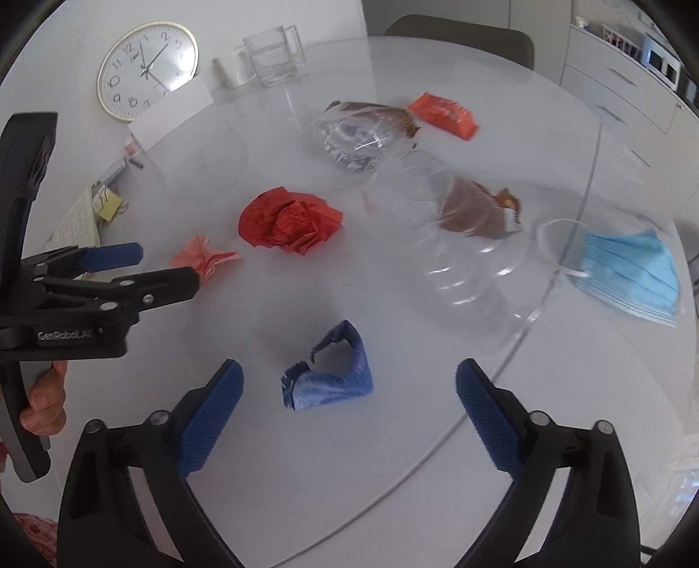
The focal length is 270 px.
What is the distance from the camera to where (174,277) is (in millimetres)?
119

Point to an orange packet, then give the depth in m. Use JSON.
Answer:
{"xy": [445, 114], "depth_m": 0.239}

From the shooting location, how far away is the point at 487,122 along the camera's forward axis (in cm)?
25.6

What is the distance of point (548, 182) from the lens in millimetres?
201

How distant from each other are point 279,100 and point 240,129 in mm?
90

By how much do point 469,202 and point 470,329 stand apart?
97 mm

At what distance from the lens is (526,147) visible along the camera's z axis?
0.23 meters

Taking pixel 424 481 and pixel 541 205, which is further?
pixel 541 205

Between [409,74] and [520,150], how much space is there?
0.859 feet

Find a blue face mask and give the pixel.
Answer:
[629,271]

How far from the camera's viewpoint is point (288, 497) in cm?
12.7

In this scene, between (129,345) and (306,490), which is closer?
(306,490)

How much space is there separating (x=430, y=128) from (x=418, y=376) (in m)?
0.26

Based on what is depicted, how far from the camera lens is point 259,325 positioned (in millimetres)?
182

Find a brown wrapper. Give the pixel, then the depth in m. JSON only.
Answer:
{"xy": [475, 209], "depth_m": 0.182}

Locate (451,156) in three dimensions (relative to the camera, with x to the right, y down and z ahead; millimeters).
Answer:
(103, -131, 231)

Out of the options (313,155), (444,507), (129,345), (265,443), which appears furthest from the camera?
(313,155)

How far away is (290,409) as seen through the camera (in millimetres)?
153

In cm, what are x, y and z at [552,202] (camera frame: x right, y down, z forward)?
(19.1, -8.0, 19.0)

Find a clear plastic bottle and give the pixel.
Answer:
(467, 258)

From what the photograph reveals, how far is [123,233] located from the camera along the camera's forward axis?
11.03 inches

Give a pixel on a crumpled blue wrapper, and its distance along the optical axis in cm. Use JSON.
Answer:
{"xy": [336, 389], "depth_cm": 12.4}

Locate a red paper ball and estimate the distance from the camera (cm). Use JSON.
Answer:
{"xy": [290, 220], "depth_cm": 17.7}
